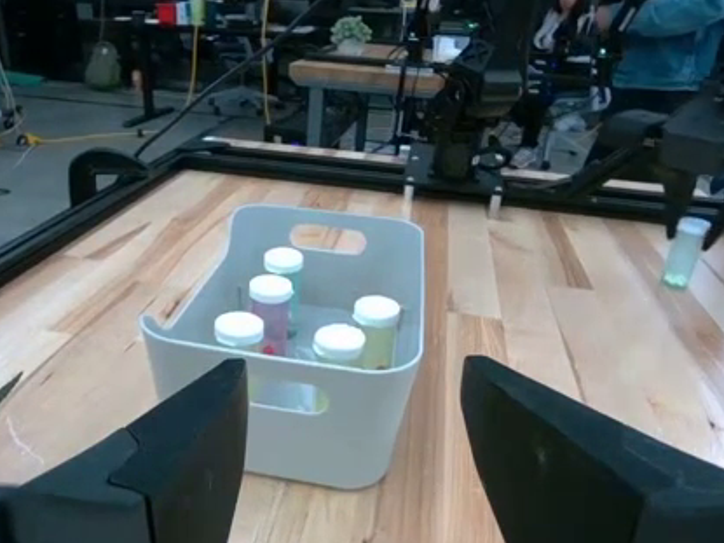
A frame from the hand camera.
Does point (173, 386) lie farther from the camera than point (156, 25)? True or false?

False

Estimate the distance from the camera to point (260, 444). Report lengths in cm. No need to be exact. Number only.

29

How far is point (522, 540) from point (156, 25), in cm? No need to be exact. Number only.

495

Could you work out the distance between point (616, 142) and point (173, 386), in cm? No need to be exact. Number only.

46

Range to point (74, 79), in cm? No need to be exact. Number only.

481

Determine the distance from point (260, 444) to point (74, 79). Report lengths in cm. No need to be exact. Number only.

547

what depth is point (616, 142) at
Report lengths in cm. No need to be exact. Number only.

55

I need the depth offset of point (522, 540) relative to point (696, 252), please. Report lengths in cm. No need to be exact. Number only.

-47

